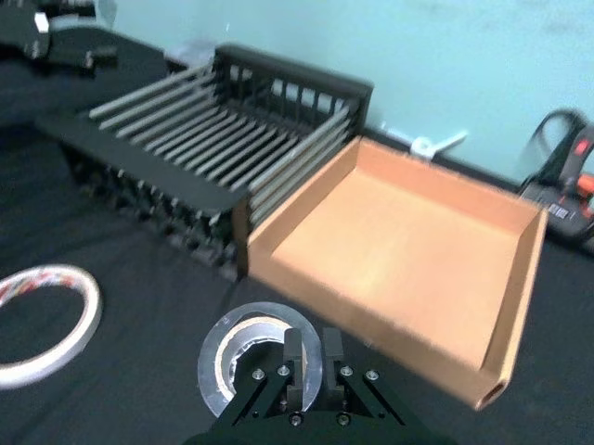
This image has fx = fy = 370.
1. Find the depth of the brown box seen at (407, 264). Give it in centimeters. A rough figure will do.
33 cm.
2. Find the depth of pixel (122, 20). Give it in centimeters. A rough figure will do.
74 cm.
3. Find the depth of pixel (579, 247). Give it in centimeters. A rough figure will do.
34 cm.
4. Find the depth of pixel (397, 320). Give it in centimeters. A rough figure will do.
29 cm.
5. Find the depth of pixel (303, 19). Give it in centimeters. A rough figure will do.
49 cm.
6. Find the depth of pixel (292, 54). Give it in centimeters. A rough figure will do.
53 cm.
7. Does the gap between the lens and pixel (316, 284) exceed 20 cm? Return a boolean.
True
